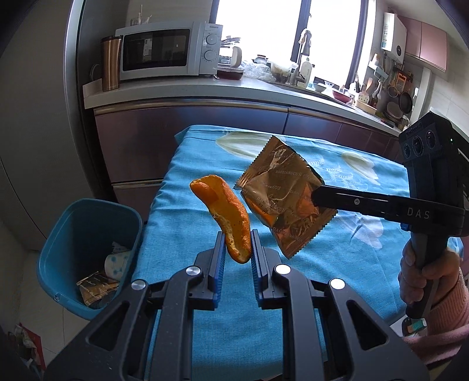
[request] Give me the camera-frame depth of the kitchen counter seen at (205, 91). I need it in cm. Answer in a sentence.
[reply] Seen from the camera, the kitchen counter seen at (205, 91) lies at a depth of 50.6 centimetres.
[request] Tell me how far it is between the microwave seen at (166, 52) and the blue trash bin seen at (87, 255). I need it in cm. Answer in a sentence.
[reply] The distance of the microwave seen at (166, 52) from the blue trash bin seen at (87, 255) is about 71.6 centimetres.
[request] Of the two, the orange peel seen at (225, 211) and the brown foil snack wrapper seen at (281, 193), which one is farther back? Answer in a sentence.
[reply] Of the pair the orange peel seen at (225, 211) and the brown foil snack wrapper seen at (281, 193), the one farther out is the brown foil snack wrapper.
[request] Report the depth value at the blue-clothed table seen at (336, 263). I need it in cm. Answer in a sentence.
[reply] The blue-clothed table seen at (336, 263) is at a depth of 18.3 centimetres.
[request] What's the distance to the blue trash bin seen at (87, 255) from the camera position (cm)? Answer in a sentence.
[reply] The distance between the lens and the blue trash bin seen at (87, 255) is 26.9 centimetres.
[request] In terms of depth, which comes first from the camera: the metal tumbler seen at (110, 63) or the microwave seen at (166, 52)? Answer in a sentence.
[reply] Between the metal tumbler seen at (110, 63) and the microwave seen at (166, 52), the one closer to the camera is the metal tumbler.
